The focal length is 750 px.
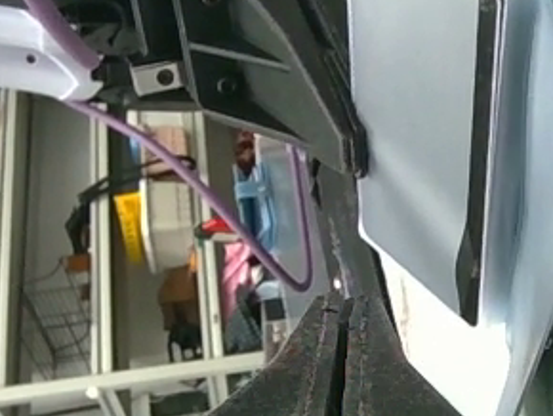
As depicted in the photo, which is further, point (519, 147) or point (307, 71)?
point (307, 71)

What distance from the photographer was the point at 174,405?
8.664ft

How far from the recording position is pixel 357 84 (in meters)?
0.201

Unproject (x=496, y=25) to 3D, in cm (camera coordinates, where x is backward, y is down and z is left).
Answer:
(-13.9, -3.5, -4.2)

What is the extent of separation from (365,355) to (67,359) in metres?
2.559

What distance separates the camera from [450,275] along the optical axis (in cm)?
18.0

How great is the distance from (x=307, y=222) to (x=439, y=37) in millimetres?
455

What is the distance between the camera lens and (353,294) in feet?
1.431

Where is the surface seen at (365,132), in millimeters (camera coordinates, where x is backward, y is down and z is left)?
(-206, -21, -25)

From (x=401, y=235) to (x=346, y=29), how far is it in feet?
0.205

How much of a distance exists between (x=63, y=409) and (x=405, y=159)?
8.111ft

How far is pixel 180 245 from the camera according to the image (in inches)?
99.38

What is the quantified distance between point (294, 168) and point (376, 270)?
0.273 meters

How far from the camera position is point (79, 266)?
250.3cm

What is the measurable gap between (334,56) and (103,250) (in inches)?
90.66

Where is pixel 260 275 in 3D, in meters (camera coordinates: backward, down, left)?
(-2.358, 0.210, 0.044)

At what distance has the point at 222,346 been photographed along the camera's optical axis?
2.255 metres

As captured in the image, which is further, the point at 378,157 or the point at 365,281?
the point at 365,281

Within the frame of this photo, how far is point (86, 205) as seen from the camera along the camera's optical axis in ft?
8.409

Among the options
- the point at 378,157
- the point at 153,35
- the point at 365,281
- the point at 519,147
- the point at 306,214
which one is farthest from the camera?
the point at 306,214

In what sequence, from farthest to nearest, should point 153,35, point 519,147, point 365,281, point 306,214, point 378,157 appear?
point 306,214, point 365,281, point 153,35, point 378,157, point 519,147

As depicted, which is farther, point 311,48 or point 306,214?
point 306,214

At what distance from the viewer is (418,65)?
170 millimetres
